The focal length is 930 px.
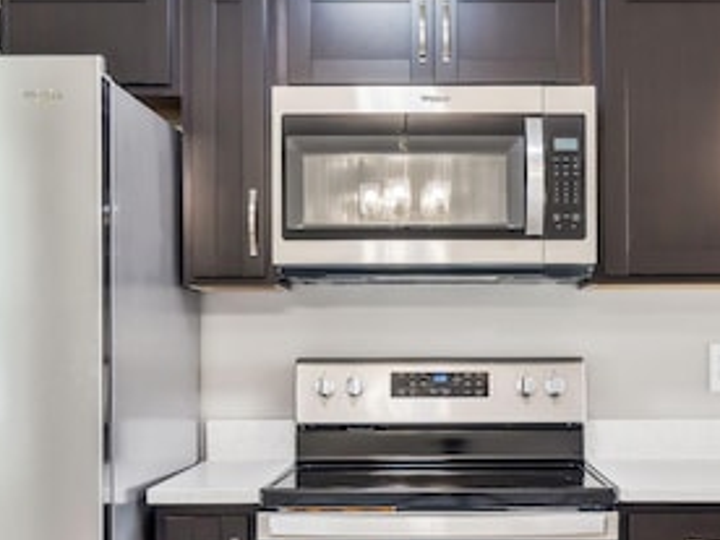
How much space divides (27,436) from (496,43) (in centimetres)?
138

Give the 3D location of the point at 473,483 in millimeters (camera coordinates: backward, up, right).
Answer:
(-2128, -499, 265)

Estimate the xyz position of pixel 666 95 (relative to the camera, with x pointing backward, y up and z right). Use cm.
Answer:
(-225, 42, 74)

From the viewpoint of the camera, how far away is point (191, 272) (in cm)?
233

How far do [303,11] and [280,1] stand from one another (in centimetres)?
6

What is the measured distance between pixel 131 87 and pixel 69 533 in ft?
3.57

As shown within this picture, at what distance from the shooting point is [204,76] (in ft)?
7.73

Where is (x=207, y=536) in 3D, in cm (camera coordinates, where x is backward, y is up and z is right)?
(-200, -57, -32)

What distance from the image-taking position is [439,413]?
239 centimetres

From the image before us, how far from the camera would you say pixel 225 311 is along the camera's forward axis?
260 centimetres

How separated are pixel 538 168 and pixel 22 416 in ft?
4.00

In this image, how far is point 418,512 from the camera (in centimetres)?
190

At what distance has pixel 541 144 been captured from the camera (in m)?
2.18

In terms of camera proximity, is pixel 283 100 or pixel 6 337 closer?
pixel 6 337

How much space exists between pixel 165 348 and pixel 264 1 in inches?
34.1

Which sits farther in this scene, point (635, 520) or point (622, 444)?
point (622, 444)

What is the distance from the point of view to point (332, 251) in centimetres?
222

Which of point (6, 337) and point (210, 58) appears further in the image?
point (210, 58)

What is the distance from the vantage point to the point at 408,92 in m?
2.25

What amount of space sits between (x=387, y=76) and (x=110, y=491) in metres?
1.16

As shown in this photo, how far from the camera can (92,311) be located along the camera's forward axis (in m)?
1.81
